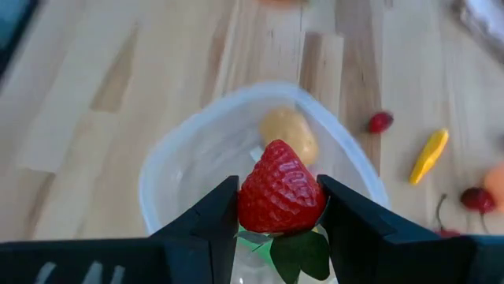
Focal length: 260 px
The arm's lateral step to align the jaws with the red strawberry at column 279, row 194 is 0.2 centimeters left.
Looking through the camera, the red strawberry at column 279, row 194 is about 8.8 centimeters away.
